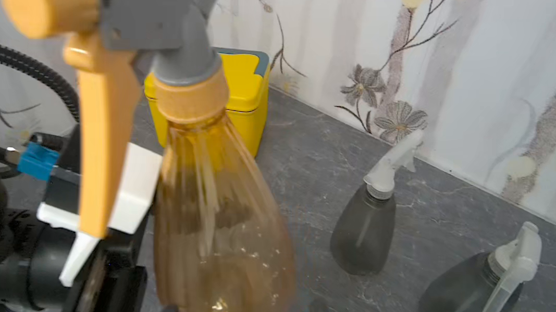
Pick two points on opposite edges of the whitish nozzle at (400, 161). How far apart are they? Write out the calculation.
Actual size ≈ 9.1 cm
Edges: (370, 194), (423, 137)
Size in pixels = √((423 − 370)² + (194 − 137)²) = 78 px
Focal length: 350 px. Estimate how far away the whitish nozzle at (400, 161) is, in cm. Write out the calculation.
Depth = focal length × actual size / size in pixels = 350 × 9.1 / 78 = 40.8 cm
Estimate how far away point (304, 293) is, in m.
0.512
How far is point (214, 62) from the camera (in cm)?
14.2
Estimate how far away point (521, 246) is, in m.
0.332
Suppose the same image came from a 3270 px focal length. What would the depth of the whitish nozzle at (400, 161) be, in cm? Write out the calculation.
Depth = focal length × actual size / size in pixels = 3270 × 9.1 / 78 = 381.5 cm
